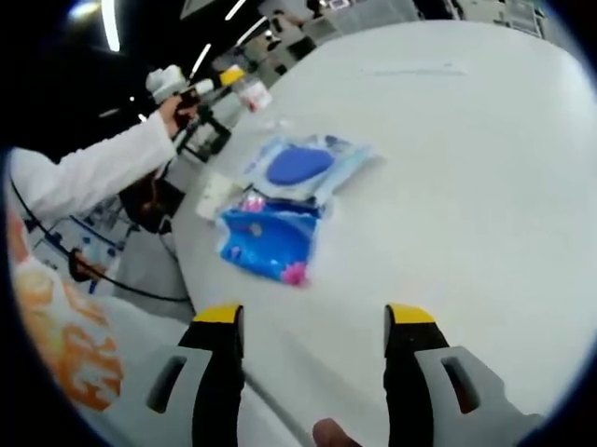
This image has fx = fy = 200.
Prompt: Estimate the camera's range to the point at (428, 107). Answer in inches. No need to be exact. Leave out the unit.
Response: 8

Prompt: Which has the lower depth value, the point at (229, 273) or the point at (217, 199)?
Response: point at (229, 273)

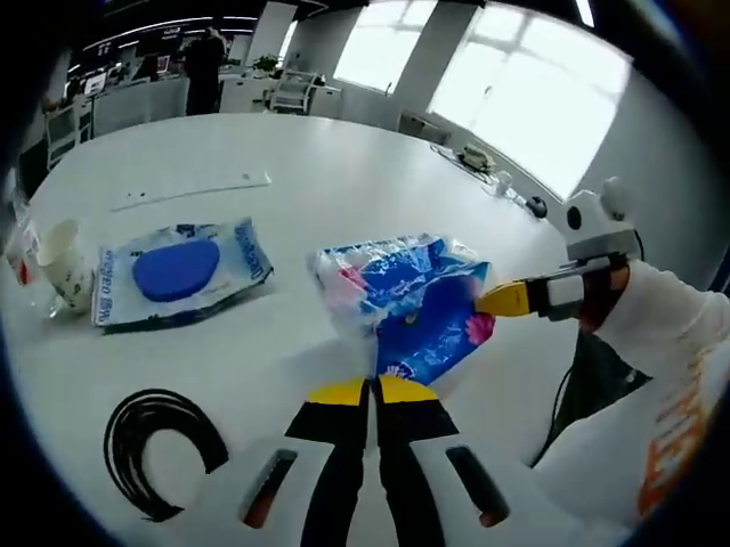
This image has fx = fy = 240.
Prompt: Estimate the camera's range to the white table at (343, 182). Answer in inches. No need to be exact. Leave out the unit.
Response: 18

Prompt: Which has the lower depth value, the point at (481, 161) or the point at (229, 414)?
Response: point at (229, 414)

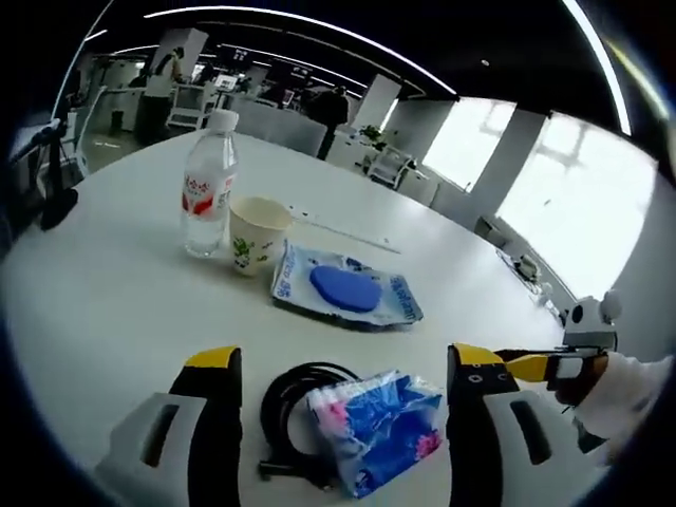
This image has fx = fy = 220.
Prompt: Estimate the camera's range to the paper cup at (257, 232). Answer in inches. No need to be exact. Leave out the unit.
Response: 8

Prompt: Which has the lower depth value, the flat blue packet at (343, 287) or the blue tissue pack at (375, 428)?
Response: blue tissue pack

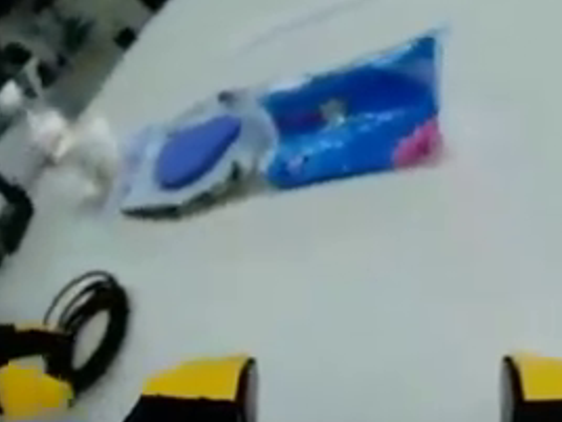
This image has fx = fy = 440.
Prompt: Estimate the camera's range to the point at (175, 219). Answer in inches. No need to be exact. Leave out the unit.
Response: 14

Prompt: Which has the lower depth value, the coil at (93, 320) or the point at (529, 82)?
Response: point at (529, 82)

